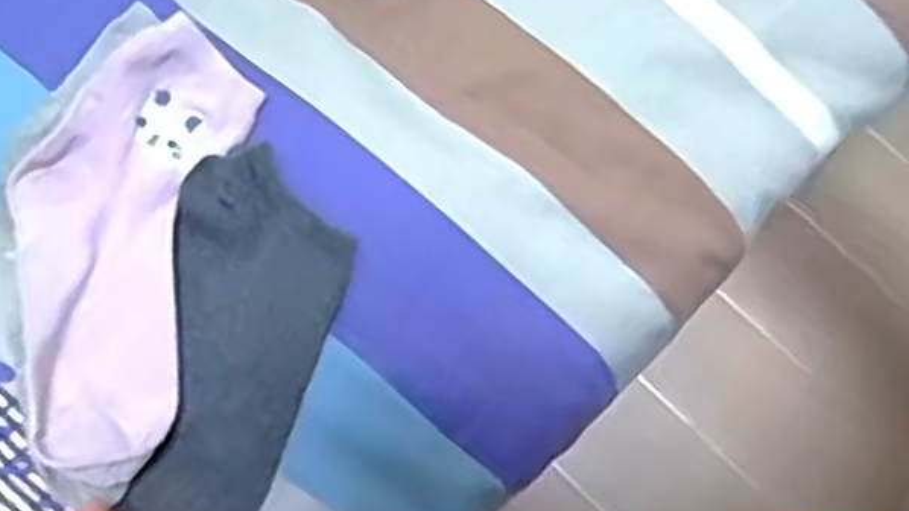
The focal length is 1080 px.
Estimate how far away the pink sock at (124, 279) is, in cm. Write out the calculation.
Endpoints: (181, 11), (52, 470)
Real size ≈ 20.3 cm
Apparent size = √((181 − 52)² + (470 − 11)²) = 477 px
Depth = focal length × real size / apparent size = 1080 × 20.3 / 477 = 46.0 cm
